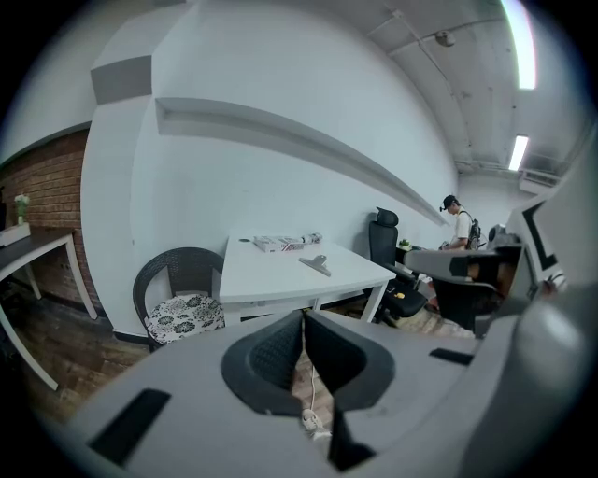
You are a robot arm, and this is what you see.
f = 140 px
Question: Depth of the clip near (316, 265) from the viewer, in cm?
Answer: Around 60.0 centimeters.

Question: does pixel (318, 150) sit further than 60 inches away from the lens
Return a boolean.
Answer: False

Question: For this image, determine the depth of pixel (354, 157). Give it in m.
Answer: Estimated at 1.009 meters.

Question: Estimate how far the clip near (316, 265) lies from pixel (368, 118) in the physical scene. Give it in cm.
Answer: Somewhere around 120.6 centimeters.

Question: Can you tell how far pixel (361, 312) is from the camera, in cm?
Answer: Around 132.9 centimeters.

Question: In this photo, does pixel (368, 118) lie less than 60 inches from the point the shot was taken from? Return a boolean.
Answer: True

